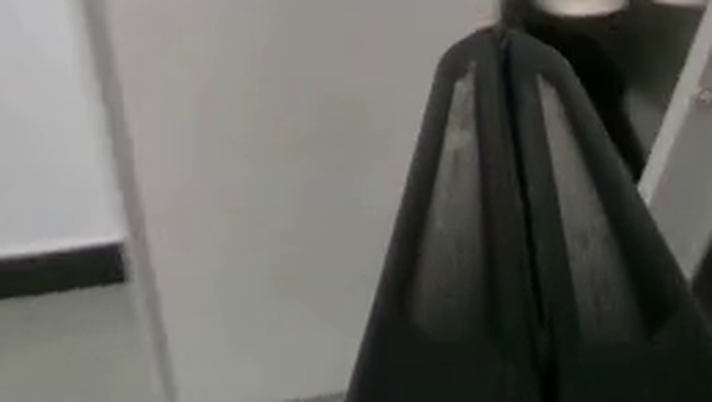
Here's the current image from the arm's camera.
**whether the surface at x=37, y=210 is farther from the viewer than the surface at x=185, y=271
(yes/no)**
Yes.

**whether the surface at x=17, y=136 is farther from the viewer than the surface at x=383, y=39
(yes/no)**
Yes.

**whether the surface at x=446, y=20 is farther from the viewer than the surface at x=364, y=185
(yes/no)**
No.

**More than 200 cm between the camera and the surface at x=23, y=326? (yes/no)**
No.

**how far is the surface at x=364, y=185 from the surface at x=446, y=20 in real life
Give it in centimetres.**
13.6 cm.

